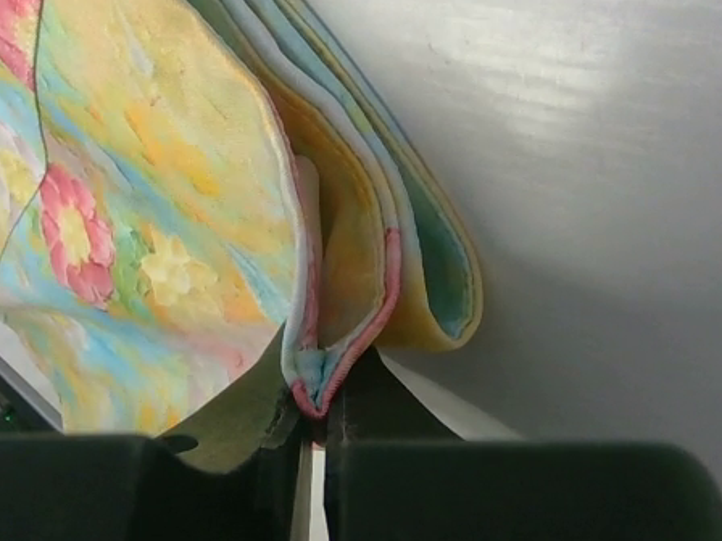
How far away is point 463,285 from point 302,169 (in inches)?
1.43

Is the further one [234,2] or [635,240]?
[234,2]

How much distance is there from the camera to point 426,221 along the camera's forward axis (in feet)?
0.361

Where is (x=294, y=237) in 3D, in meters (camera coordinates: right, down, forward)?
(-0.013, -0.007, 0.124)

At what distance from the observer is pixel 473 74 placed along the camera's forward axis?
90mm

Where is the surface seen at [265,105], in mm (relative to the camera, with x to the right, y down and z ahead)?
(-17, -29, 112)

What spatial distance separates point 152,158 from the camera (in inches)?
5.68

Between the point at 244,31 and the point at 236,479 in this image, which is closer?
the point at 236,479

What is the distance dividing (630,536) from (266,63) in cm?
9.9

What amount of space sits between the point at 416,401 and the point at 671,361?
1.52 inches

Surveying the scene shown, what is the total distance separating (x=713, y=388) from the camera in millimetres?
93

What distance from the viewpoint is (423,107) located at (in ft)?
0.324

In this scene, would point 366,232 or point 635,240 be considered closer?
point 635,240

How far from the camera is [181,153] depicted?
13.5 centimetres

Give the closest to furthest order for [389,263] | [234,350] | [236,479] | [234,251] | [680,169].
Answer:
1. [236,479]
2. [680,169]
3. [389,263]
4. [234,251]
5. [234,350]

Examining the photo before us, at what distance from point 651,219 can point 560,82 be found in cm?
2.2

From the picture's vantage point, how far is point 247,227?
13.7cm

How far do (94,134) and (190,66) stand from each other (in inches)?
2.12

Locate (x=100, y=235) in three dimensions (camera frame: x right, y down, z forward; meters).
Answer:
(-0.079, -0.011, 0.192)

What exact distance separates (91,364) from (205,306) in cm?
12.2

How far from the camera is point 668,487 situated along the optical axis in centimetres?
3.3

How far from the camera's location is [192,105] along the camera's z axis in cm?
12.4

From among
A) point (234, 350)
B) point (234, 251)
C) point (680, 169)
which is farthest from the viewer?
point (234, 350)
